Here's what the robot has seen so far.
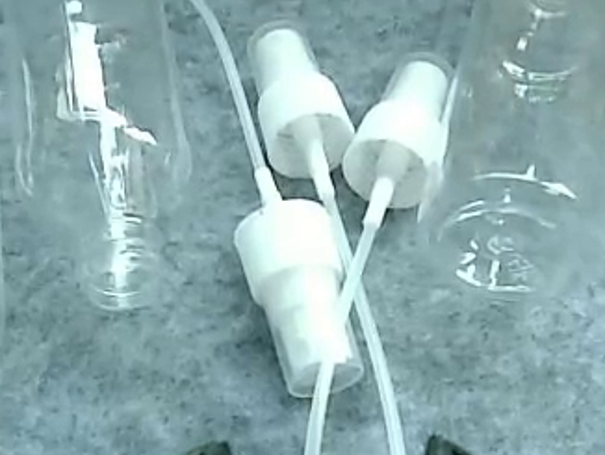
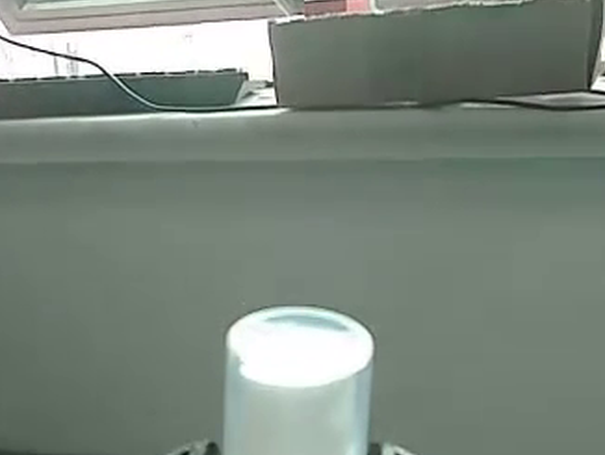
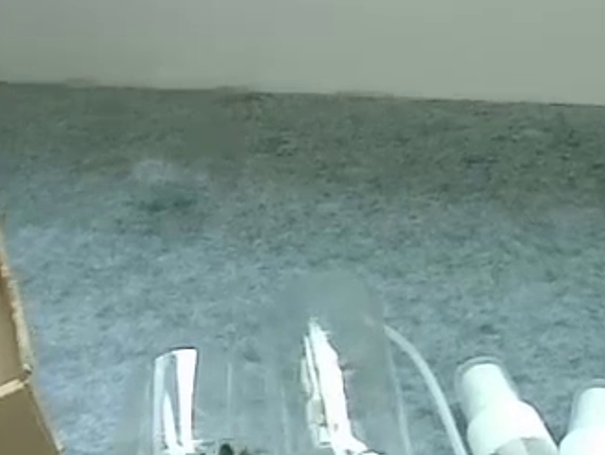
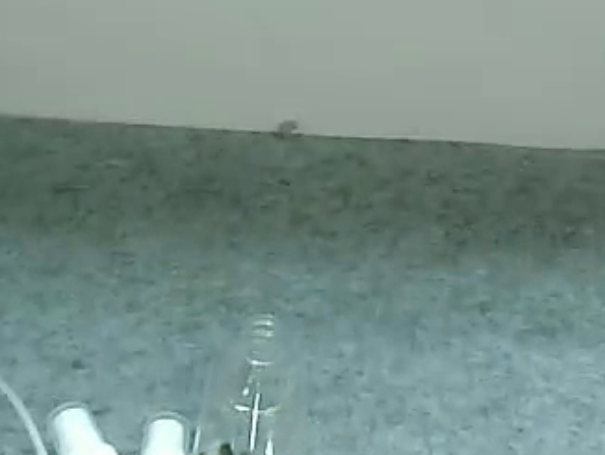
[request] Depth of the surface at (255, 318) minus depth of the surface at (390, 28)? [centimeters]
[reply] -7.1
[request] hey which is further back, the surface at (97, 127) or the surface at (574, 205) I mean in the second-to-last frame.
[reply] surface at (97, 127)
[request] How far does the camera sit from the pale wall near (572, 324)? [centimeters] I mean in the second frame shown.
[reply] 50.2
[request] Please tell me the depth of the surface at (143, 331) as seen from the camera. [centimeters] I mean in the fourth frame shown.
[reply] 37.0
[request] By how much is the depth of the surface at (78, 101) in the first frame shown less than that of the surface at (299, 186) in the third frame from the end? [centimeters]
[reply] 33.7
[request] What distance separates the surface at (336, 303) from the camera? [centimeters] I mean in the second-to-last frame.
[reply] 32.6
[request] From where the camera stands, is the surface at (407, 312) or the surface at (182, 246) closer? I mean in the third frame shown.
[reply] surface at (407, 312)
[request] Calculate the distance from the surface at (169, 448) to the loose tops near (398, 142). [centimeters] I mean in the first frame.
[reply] 8.9
